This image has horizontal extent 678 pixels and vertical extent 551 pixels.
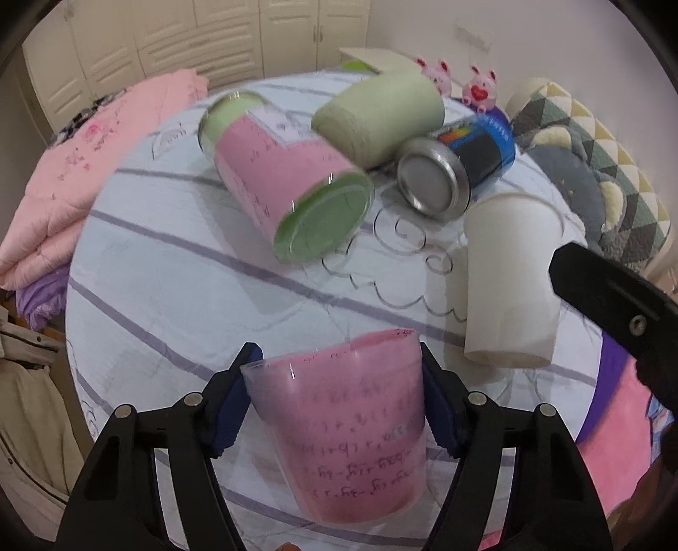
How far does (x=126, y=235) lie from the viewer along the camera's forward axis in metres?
0.162

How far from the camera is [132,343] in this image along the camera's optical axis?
126 mm

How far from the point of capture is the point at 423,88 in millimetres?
167

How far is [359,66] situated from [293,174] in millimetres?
1328

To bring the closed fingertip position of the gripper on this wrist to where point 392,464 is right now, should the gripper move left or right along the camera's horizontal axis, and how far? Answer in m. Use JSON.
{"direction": "right", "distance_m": 0.021}

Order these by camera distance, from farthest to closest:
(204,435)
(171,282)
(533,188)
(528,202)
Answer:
(533,188), (171,282), (528,202), (204,435)

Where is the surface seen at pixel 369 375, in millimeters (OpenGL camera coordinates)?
(11, -30, -76)

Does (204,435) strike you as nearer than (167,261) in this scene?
Yes

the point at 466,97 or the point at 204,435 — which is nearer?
the point at 204,435

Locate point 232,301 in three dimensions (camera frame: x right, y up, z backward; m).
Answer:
(-0.060, -0.013, -0.145)

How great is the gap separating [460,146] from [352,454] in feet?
0.577

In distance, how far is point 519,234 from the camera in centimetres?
10.9

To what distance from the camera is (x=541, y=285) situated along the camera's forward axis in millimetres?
98

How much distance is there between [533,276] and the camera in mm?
101

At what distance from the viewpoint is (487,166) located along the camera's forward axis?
15.0 cm

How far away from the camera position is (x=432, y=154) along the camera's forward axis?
14.2 cm

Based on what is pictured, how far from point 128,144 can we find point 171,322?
2.380 feet

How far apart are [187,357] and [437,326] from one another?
0.482 ft

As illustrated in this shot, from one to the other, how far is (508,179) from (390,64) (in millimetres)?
1301

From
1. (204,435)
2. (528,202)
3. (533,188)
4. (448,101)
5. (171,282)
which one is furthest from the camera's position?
(448,101)

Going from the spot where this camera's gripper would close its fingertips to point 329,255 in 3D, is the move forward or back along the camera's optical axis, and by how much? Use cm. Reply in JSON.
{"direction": "forward", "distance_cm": 3.3}

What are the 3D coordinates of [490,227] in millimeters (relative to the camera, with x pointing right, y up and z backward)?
(86, 28, -123)

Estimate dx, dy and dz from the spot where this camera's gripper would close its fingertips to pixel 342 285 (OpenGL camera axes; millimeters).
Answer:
(5, 31, -24)

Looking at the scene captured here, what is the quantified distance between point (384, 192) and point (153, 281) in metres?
0.181

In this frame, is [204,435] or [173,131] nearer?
[204,435]

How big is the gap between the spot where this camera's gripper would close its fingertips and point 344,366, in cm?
5.7

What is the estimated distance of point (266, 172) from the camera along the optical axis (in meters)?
0.119
